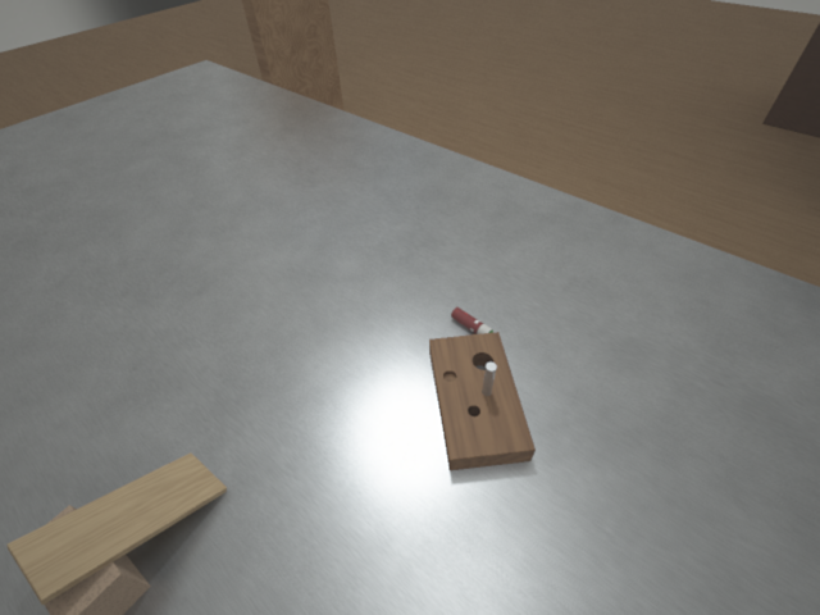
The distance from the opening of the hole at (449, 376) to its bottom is 0.006 meters.
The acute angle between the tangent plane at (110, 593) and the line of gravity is 1 degree.
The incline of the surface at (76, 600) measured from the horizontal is 0 degrees.
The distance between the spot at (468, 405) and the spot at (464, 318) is 0.116 meters.
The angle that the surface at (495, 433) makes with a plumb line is 90 degrees.
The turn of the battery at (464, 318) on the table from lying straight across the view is 44 degrees.
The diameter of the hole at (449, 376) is 0.013 meters.
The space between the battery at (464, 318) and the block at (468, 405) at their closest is 0.005 meters.
